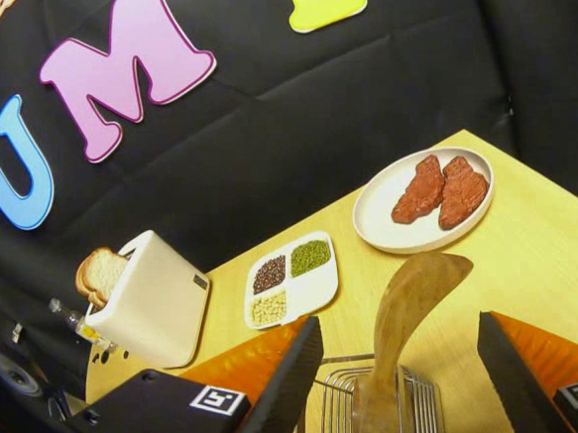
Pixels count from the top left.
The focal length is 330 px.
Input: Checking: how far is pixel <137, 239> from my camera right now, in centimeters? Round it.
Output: Roughly 53 cm.
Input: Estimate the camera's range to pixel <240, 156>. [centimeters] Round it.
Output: About 64 cm from the camera.
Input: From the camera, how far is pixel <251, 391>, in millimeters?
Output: I'd say 90 mm.
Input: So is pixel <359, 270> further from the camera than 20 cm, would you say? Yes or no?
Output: yes
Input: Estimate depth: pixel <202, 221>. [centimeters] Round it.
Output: Close to 71 cm.
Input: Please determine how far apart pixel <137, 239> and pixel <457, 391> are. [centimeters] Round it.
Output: Estimated: 54 cm.
